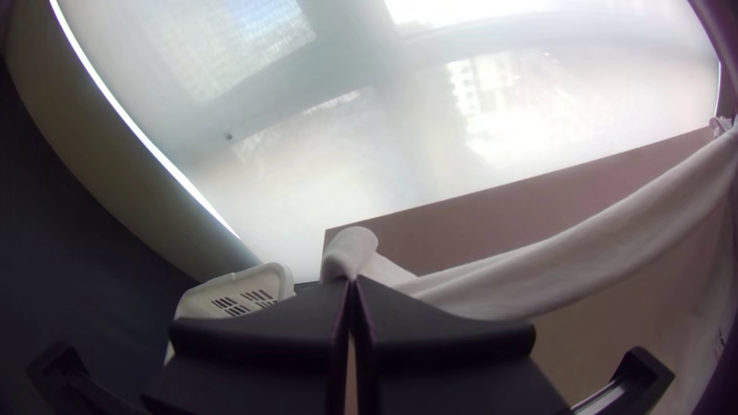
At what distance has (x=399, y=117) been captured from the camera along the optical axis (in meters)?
0.46

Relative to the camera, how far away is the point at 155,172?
55.7cm

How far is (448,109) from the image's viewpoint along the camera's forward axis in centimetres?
43.5

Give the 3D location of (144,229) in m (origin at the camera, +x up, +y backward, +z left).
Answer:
(-0.060, -0.744, 0.740)

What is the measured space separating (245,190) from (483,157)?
54.4 cm

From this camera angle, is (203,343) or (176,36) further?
(176,36)

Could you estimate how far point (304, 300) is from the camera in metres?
0.07

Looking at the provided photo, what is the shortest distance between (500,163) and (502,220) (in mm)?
242

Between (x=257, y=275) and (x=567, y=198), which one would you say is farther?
(x=257, y=275)

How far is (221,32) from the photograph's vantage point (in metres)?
0.34

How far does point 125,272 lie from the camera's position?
71.1cm

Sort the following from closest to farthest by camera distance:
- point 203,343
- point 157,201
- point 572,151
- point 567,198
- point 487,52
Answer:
point 203,343 → point 567,198 → point 487,52 → point 572,151 → point 157,201

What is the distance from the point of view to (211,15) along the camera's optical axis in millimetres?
309

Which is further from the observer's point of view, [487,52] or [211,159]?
[211,159]

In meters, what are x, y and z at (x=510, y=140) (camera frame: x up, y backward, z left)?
(0.147, -0.453, -0.323)

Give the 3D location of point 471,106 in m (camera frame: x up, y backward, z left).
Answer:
(0.195, -0.423, -0.222)

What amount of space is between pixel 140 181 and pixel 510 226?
0.87m

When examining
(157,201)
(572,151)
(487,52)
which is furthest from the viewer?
(157,201)

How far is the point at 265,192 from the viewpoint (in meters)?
0.60

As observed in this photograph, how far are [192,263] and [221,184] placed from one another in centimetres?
49.7

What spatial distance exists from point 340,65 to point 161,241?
2.813 ft

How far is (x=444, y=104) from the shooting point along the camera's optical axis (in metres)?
0.43

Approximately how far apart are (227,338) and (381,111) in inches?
18.44
